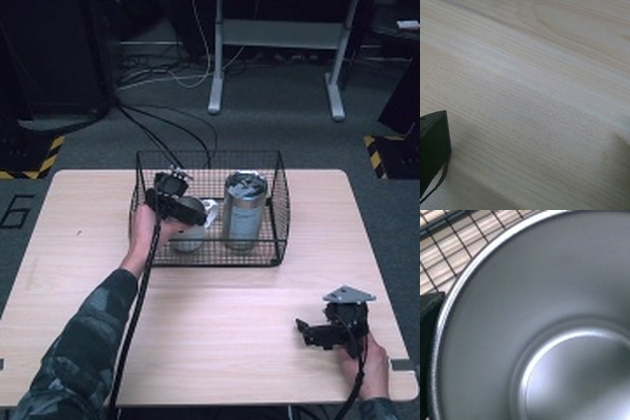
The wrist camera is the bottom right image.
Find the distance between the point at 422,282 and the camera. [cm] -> 21.7 centimeters
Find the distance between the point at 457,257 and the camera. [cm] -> 21.7 centimeters
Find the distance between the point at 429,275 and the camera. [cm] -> 21.7 centimeters
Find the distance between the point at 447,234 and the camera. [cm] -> 22.3 centimeters
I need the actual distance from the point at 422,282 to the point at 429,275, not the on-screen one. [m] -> 0.005 meters
